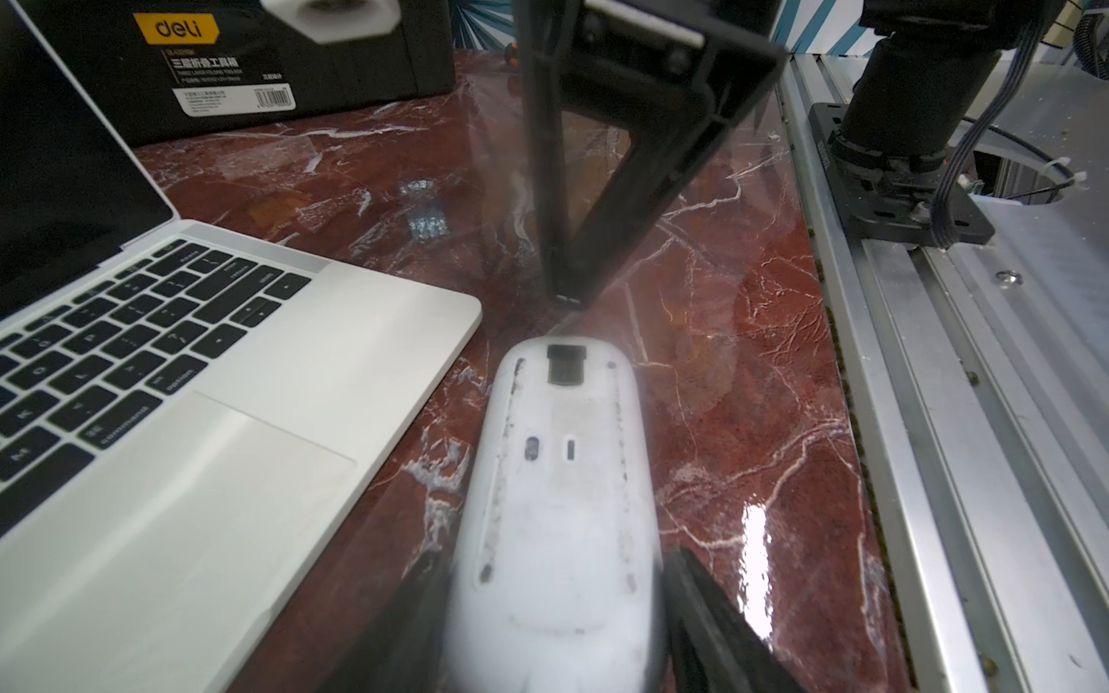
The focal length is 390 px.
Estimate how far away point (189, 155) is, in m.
0.326
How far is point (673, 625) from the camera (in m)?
0.085
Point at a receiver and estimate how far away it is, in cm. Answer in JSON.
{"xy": [566, 364], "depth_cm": 14.0}
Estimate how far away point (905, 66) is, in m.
0.227
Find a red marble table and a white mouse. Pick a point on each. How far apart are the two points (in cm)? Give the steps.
Red marble table: at (750, 389), depth ≈ 16.0 cm
White mouse: at (551, 511), depth ≈ 9.9 cm
Difference across the image ≈ 8.4 cm
Depth difference = 16.0 − 9.9 = 6.1 cm
Straight-line distance = √(difference across the image² + depth difference²) = √(8.4² + 6.1²) = 10.4 cm
